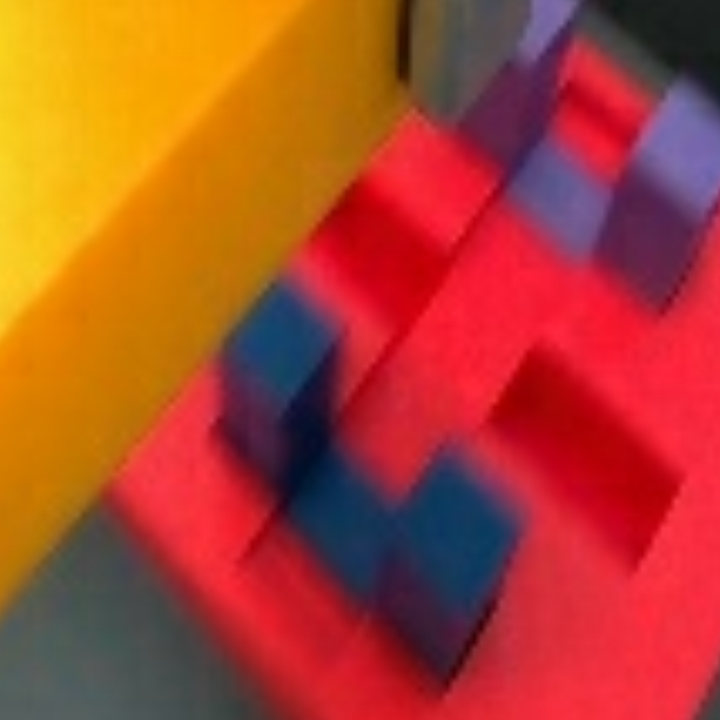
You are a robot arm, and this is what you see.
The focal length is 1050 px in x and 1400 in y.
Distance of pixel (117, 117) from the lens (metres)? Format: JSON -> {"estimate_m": 0.113}
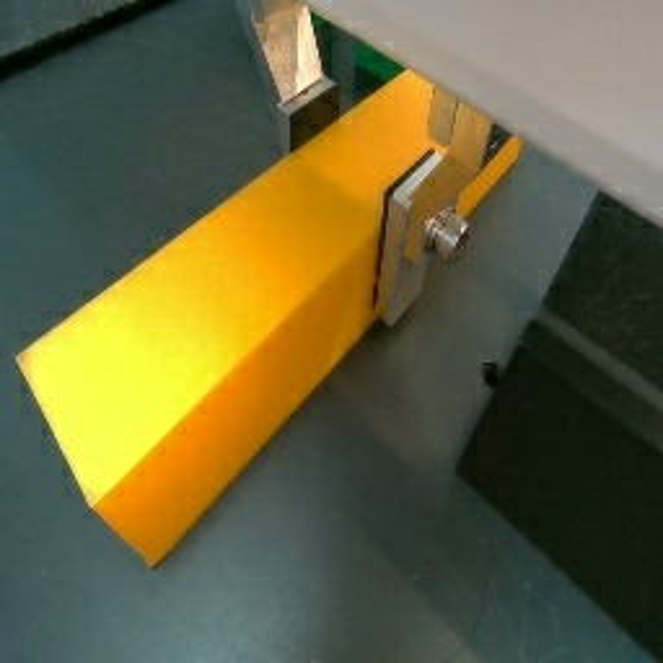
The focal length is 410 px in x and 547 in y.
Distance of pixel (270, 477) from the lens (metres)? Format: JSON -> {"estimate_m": 0.118}
